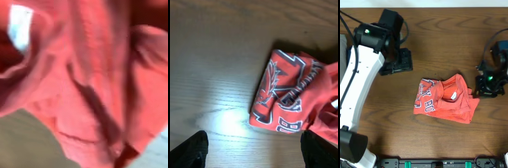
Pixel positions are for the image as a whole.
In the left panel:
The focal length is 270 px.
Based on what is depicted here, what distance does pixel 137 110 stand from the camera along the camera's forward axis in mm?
157

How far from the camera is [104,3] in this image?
0.371ft

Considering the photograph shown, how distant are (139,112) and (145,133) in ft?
0.058

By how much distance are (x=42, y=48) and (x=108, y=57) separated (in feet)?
0.121

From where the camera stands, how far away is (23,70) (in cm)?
15.4

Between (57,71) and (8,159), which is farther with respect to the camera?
(8,159)

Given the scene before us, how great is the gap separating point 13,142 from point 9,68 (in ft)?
0.573

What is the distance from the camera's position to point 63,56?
13.6 centimetres

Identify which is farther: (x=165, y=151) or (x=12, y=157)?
(x=12, y=157)

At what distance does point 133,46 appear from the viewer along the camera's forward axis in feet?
0.442

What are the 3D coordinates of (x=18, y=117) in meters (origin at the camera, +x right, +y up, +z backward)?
(-0.067, -0.035, -0.285)

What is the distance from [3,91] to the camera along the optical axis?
16.4 cm

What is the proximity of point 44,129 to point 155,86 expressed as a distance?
16.1cm

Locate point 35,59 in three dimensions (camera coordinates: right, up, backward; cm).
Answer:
(-2.5, 1.3, -14.7)

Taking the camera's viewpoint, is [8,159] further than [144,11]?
Yes

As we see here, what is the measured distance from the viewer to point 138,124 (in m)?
0.163

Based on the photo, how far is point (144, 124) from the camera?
0.531 ft
